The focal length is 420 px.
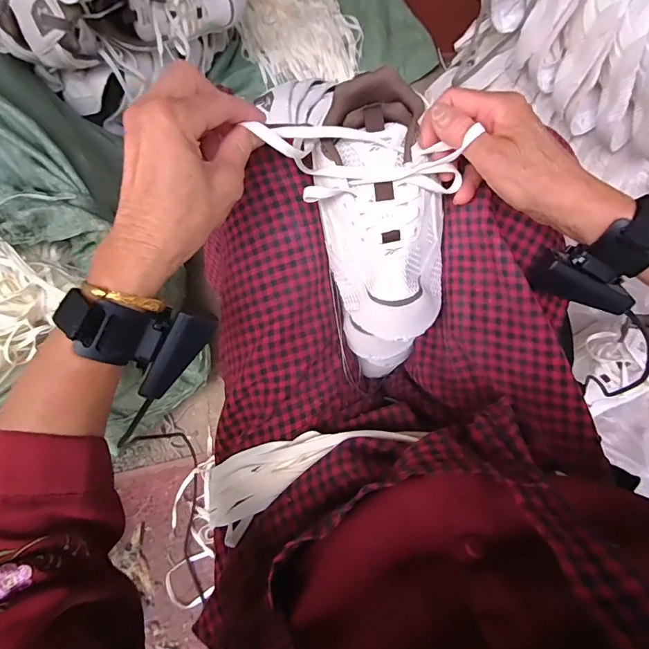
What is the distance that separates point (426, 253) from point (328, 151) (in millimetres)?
118

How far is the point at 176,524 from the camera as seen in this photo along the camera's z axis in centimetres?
72.6

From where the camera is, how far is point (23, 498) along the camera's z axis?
0.755ft

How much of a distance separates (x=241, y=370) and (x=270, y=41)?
2.592 feet

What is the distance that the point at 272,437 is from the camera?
369 mm

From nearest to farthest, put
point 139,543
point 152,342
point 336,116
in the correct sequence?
1. point 152,342
2. point 336,116
3. point 139,543

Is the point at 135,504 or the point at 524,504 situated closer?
the point at 524,504

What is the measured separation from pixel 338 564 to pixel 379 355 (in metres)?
0.216

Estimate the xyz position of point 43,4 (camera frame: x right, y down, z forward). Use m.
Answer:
(-0.387, -0.440, 0.584)

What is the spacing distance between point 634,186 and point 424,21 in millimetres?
577

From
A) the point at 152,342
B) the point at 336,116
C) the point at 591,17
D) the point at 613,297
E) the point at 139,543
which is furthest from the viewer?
the point at 139,543

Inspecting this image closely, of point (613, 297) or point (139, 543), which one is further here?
point (139, 543)

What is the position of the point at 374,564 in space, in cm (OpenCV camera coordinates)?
(2.7, 12.9, 22.9)

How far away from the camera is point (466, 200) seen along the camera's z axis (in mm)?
344

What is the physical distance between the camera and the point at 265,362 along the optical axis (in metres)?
0.365

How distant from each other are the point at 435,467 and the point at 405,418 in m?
0.126

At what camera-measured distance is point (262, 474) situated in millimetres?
362

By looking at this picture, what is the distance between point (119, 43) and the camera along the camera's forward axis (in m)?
0.705

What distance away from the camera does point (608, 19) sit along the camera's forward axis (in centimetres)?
51.1

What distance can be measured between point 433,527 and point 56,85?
36.38 inches

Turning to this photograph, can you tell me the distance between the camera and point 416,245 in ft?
1.162

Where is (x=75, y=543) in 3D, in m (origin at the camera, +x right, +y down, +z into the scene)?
(-0.145, 0.128, 0.248)

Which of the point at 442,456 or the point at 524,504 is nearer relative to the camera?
the point at 524,504
